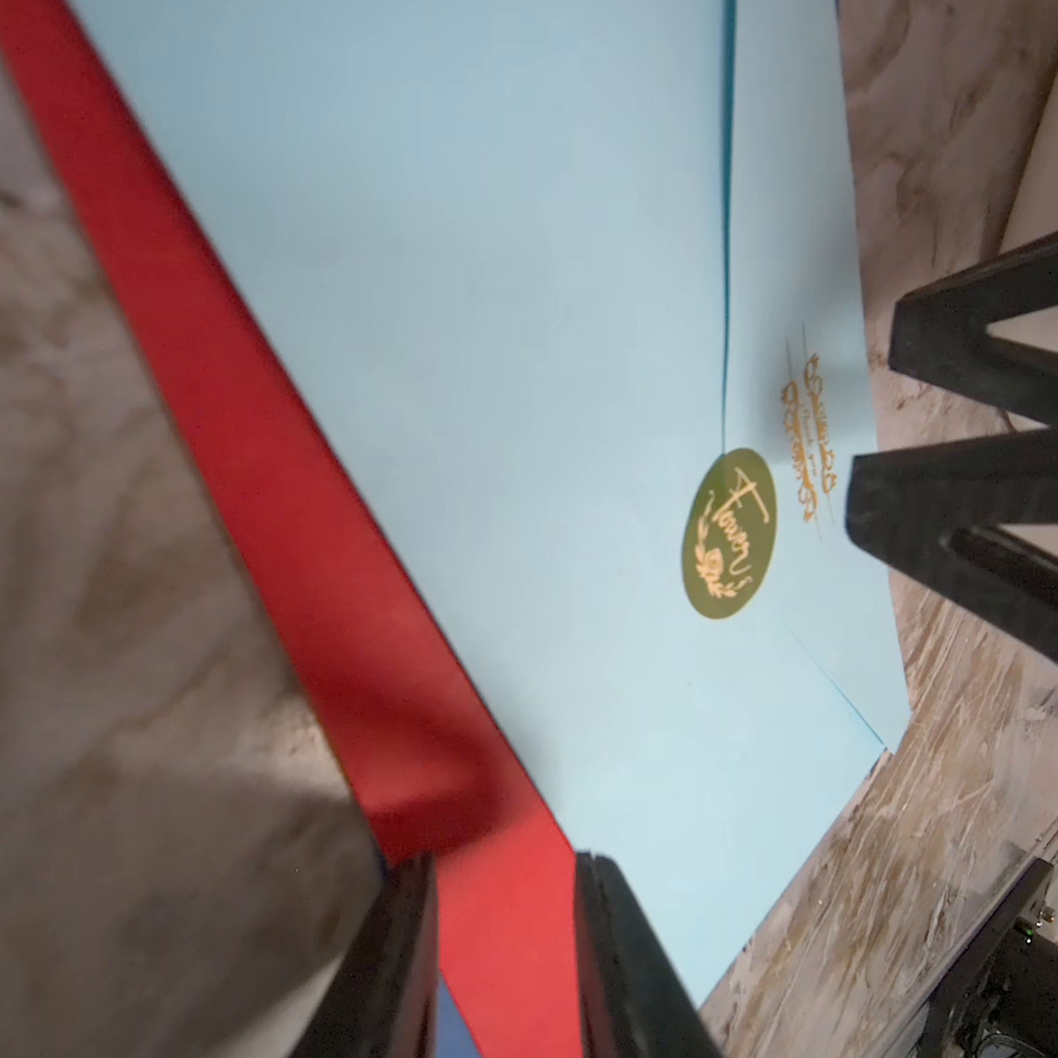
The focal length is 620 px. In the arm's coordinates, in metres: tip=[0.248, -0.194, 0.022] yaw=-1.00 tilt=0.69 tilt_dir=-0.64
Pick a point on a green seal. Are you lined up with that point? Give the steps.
Green seal: at (731, 526)
Spot straight below the gripper: (476, 850)
Offset right in the picture ≈ 0.063 m
Offset up in the picture ≈ 0.043 m
Picture right, in the arm's axes = (cos(yaw), sin(yaw)) = (cos(-1.00), sin(-1.00)) = (0.540, -0.841)
Picture up, in the arm's axes = (-sin(yaw), cos(yaw)) = (0.841, 0.540)
Move = offset right × picture right + offset up × picture up = 0.063 × (0.540, -0.841) + 0.043 × (0.841, 0.540) = (0.070, -0.030) m
Goal = tip + move = (0.248, -0.194) + (0.070, -0.030) = (0.318, -0.224) m
Distance to move = √(0.070² + (-0.030)²) = 0.076 m
Lined up (within 0.02 m)? 0.076 ≥ 0.02, so no
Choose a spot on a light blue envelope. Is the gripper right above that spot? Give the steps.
Light blue envelope: at (449, 155)
Spot straight below the gripper: (476, 850)
Offset right in the picture ≈ -0.004 m
Offset up in the picture ≈ 0.095 m
Picture right, in the arm's axes = (cos(yaw), sin(yaw)) = (cos(-1.00), sin(-1.00)) = (0.540, -0.841)
Picture up, in the arm's axes = (-sin(yaw), cos(yaw)) = (0.841, 0.540)
Move = offset right × picture right + offset up × picture up = -0.004 × (0.540, -0.841) + 0.095 × (0.841, 0.540) = (0.078, 0.055) m
Goal = tip + move = (0.248, -0.194) + (0.078, 0.055) = (0.326, -0.139) m
Distance to move = √(0.078² + 0.055²) = 0.095 m
Lined up (within 0.02 m)? 0.095 ≥ 0.02, so no
